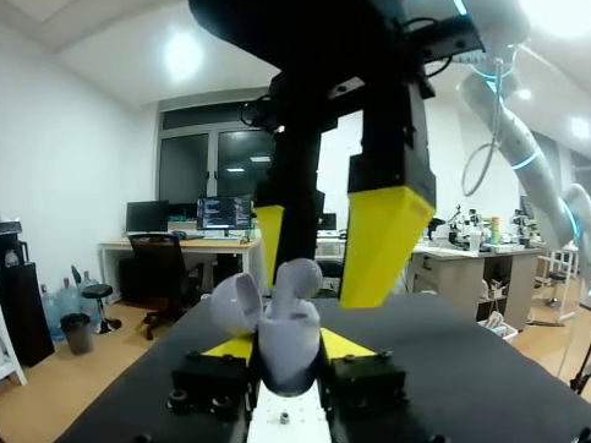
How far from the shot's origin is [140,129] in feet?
9.115

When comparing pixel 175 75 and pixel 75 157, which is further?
pixel 175 75

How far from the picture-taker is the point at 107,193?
2230 mm

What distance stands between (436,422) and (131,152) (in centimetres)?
345.8

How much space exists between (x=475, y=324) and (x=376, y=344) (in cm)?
25.3

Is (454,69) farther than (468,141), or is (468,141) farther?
(468,141)

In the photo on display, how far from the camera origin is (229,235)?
8.284 feet

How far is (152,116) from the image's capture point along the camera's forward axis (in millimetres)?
2854

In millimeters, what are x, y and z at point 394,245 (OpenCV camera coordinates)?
(28, 7, 70)

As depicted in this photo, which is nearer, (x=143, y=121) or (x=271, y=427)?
(x=271, y=427)

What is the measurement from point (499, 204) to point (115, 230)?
458.0 cm

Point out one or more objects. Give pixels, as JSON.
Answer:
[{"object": "pale earbud case", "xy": [290, 320]}]

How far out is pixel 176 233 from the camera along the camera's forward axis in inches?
96.04

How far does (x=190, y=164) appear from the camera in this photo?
3006 millimetres

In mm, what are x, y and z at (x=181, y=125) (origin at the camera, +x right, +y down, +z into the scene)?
(-1483, -1283, 2993)

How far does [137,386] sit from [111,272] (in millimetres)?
2702

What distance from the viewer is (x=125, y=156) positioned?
2.518 metres

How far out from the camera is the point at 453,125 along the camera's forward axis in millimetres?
2534
